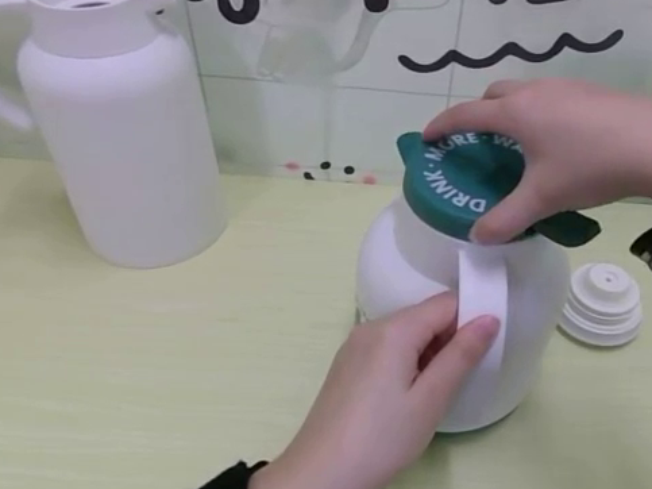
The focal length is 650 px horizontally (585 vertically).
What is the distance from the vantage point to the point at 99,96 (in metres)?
0.52

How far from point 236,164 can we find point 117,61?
240 mm

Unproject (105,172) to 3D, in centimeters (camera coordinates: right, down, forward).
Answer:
(-17.7, -6.7, 56.1)

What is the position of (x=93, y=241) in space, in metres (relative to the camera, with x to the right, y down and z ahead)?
(-0.204, -0.006, 0.624)

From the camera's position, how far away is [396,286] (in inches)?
15.66

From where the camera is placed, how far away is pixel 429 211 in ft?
1.17

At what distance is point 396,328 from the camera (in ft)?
1.07

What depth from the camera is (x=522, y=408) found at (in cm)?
52.2

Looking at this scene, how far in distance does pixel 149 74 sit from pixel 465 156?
27.5 centimetres

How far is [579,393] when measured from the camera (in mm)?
528

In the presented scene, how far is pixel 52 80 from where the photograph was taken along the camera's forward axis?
0.51 metres

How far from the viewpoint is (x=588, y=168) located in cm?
28.5

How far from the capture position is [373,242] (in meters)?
0.43

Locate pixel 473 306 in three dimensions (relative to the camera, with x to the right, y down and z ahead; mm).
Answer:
(78, 36, 340)
